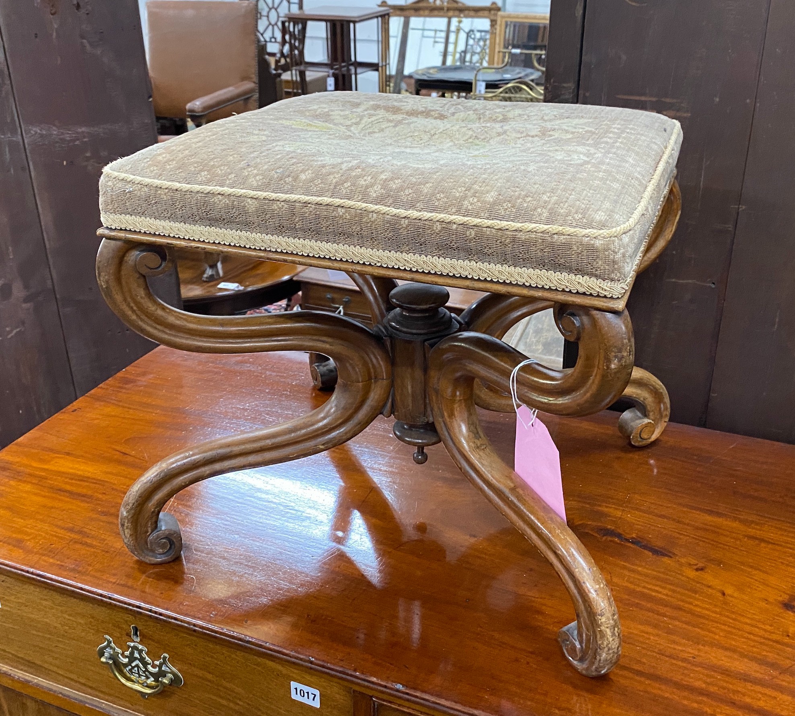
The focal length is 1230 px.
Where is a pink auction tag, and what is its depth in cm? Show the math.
Position in the image: (536, 453)
Edges: (514, 369), (563, 520)
Size in pixels = √((563 - 514)² + (520 - 369)²) = 159 px
Real size ≈ 13.6 cm
Depth = focal length · real size / size in pixels = 1230 · 13.6 / 159 = 105.2 cm
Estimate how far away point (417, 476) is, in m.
1.294
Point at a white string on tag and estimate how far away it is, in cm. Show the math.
Position in the image: (517, 397)
Edges: (517, 366), (525, 429)
Size in pixels = √((525 - 517)² + (429 - 366)²) = 64 px
Real size ≈ 5.4 cm
Depth = focal length · real size / size in pixels = 1230 · 5.4 / 64 = 103.8 cm
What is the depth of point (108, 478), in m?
1.289
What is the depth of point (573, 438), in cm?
135.4
